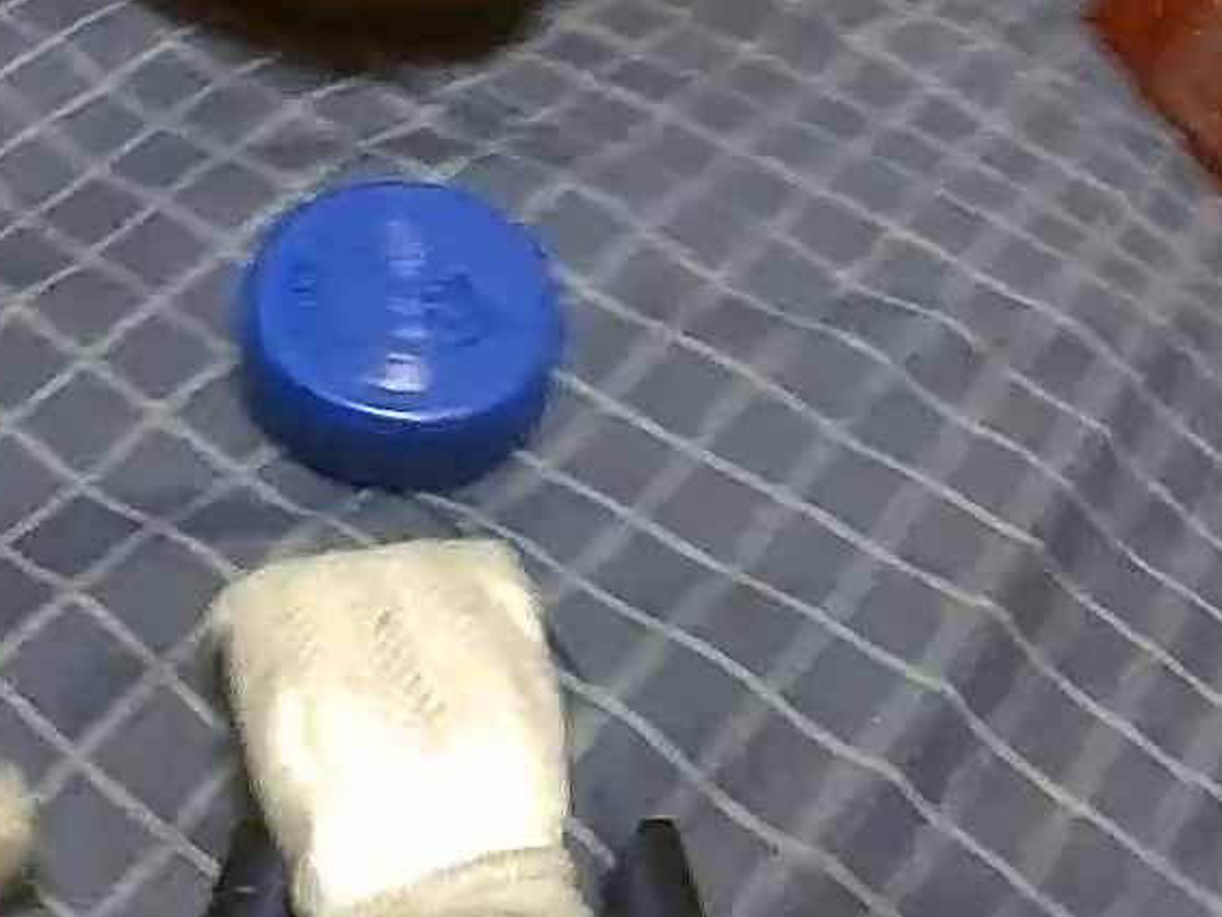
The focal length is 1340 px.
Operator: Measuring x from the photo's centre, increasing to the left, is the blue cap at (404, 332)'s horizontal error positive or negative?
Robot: Positive
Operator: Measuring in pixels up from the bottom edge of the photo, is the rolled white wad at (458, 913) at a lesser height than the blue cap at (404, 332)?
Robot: Yes
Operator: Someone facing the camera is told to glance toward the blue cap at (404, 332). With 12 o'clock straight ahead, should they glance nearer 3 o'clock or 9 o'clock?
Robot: 3 o'clock
